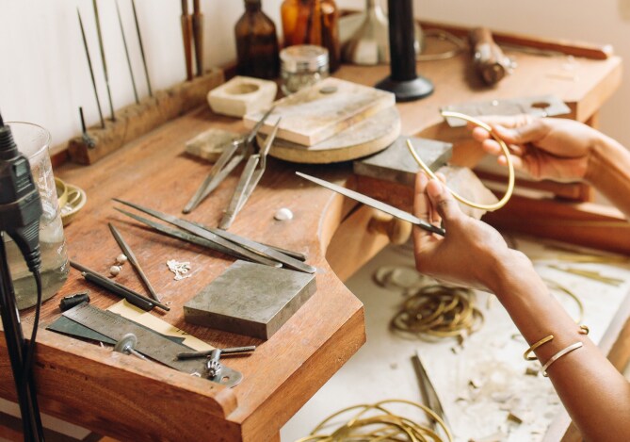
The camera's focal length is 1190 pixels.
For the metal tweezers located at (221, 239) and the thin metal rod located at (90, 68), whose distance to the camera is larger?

The thin metal rod.

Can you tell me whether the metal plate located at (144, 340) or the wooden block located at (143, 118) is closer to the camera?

The metal plate.

